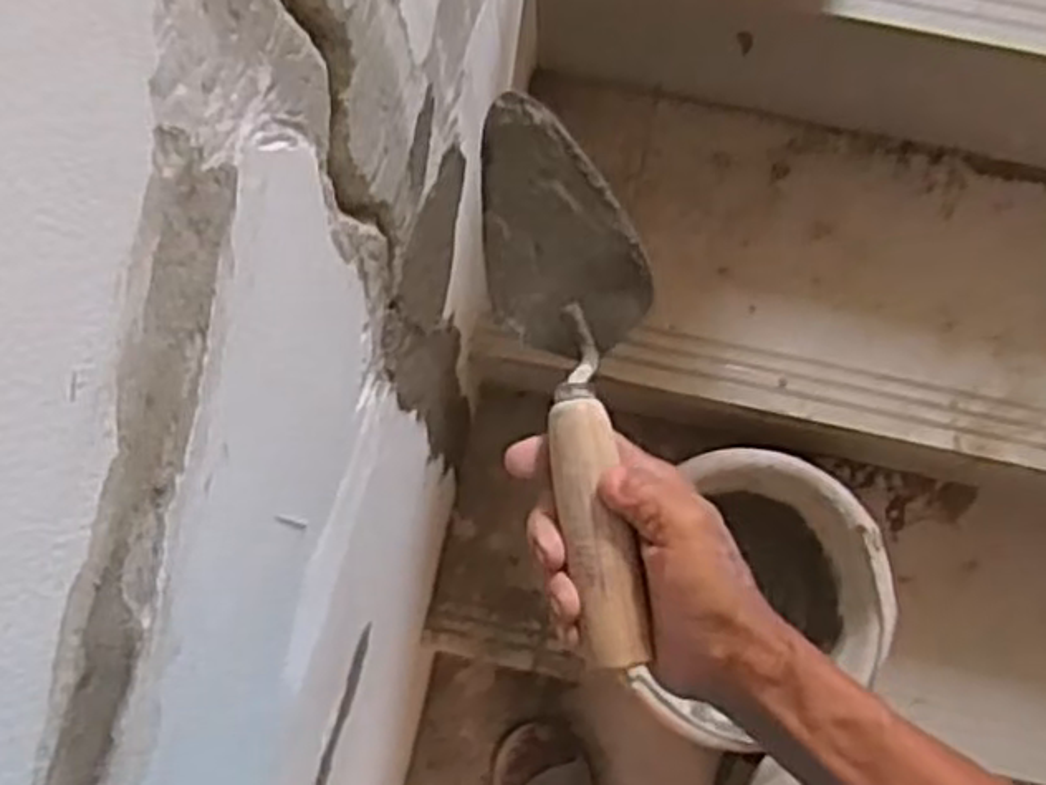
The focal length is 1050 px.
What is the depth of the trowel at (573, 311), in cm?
51.2
